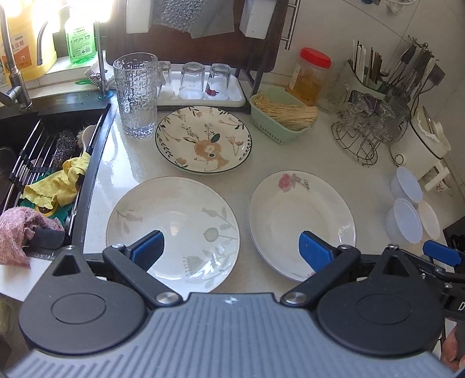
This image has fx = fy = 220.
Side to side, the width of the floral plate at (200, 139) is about 182 mm.
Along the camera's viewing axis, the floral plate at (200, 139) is 421 mm out.
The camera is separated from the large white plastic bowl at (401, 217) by 422 mm.
